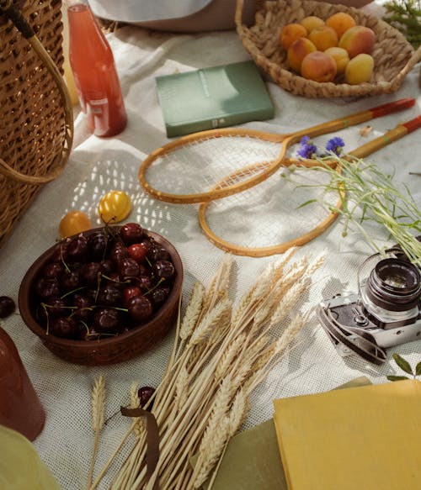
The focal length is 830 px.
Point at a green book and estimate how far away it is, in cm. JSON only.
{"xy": [213, 98], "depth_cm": 129.5}
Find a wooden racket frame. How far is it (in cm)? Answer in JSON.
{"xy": [257, 135], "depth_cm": 120.9}
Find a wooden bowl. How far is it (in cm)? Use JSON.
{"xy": [116, 342], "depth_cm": 92.7}
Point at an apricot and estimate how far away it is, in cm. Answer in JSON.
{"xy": [358, 40], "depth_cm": 127.7}
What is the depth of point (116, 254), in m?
0.981
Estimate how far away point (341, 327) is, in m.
0.958
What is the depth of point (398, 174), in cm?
117.6
